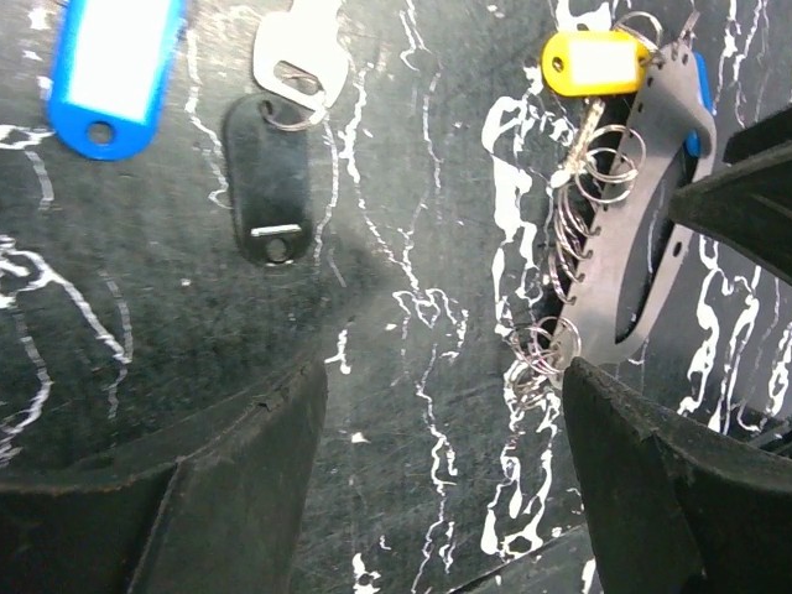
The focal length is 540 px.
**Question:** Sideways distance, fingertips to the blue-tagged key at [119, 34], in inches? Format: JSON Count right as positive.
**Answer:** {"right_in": -2.8}

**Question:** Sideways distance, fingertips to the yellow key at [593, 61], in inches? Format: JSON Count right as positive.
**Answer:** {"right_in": 2.2}

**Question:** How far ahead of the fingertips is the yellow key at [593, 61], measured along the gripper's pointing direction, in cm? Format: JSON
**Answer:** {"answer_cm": 11.3}

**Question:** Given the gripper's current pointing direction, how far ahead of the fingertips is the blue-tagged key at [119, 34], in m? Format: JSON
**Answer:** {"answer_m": 0.039}

